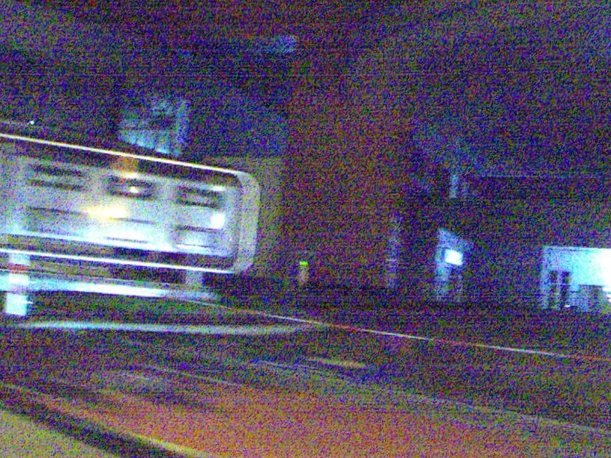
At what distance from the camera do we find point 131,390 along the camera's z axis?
7444 millimetres

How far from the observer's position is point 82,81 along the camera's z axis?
42096 millimetres

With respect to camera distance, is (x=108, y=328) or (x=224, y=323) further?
(x=224, y=323)

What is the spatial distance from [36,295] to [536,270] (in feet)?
203

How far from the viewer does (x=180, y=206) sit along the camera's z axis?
16.5 meters

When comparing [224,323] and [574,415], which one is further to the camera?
[224,323]

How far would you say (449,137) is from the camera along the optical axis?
50801mm

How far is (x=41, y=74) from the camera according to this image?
44072 mm

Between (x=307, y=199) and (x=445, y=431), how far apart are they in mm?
36911

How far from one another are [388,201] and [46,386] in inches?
1420

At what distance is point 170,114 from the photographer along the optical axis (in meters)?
50.8

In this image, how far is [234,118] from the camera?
1977 inches

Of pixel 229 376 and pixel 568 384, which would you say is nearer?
pixel 229 376

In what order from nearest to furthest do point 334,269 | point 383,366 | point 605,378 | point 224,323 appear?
point 383,366 < point 605,378 < point 224,323 < point 334,269

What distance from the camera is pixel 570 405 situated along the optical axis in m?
9.68

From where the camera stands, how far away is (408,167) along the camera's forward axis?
44772 mm

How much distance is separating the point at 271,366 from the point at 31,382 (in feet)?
11.9

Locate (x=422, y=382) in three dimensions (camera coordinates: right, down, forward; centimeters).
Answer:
(145, 186, 1014)

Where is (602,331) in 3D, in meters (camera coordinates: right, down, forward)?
(7.68, 2.59, 21.63)

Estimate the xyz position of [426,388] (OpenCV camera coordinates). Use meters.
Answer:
(1.47, 1.88, 9.91)

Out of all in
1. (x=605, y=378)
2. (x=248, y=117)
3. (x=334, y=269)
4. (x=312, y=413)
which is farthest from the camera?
(x=248, y=117)

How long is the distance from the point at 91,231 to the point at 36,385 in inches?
337

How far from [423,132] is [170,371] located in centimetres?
4238
